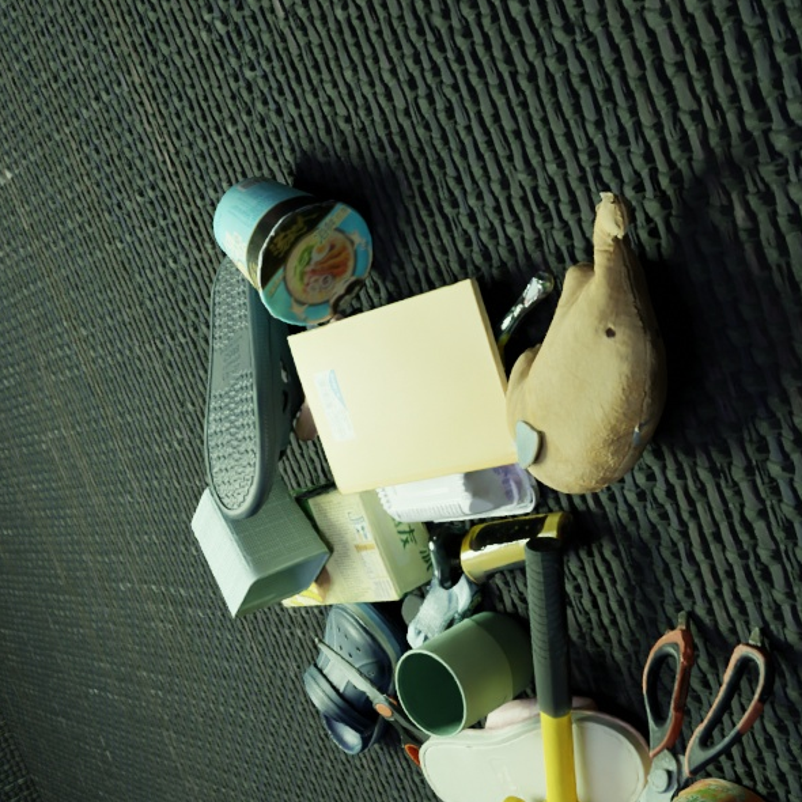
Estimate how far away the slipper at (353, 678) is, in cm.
133.0
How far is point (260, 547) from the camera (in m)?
1.17
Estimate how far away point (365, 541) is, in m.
1.22
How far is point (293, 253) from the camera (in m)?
1.02
